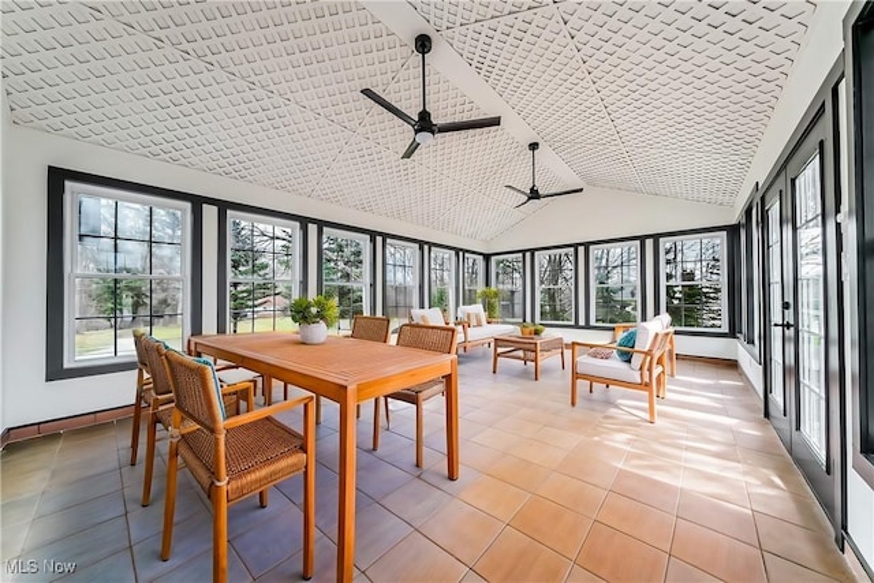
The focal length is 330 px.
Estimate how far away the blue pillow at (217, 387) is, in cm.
127.4
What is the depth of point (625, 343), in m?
3.355
